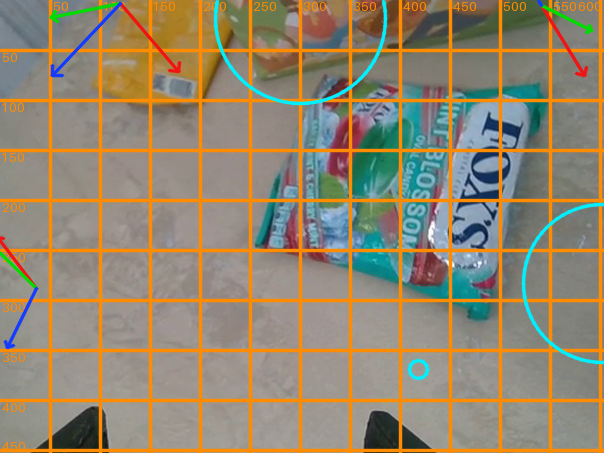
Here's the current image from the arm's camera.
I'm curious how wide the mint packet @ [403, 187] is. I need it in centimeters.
13.7 cm

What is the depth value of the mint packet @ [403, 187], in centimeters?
27.2 cm

